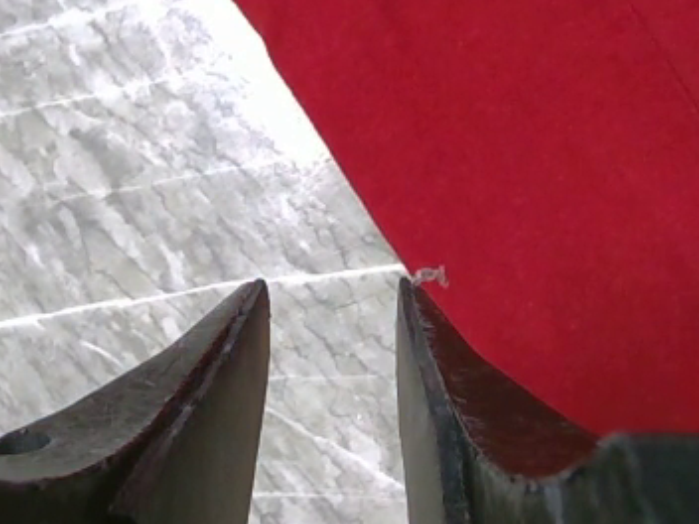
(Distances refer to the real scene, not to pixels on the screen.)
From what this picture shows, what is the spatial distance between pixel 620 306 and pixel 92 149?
188 millimetres

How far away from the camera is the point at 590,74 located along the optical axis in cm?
22.0

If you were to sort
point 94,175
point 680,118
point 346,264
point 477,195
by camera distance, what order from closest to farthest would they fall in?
point 680,118 → point 477,195 → point 346,264 → point 94,175

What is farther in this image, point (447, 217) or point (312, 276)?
point (312, 276)

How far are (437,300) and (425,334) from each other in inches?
5.21

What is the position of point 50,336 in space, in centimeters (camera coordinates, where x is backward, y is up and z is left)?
(-29.9, -2.8, 11.3)

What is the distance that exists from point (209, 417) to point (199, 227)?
177mm

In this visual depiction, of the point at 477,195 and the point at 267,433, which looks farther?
the point at 267,433

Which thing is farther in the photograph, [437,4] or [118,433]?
[437,4]

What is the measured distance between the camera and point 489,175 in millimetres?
234

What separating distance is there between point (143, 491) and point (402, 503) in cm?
20.4

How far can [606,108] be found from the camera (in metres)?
0.220

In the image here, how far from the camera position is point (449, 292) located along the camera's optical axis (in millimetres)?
244

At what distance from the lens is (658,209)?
221 millimetres

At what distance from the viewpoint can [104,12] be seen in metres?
0.271

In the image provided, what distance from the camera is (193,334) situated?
0.390ft

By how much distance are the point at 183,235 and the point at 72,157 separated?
53mm

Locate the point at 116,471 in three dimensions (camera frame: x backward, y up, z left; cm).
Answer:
(-6.7, -1.8, 2.0)

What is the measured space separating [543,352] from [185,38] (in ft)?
0.512

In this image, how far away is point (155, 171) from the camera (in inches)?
10.79

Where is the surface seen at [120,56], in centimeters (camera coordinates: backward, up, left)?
(-27.2, 7.3, 8.1)

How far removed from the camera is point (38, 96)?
285 millimetres

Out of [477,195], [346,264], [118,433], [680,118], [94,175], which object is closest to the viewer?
[118,433]
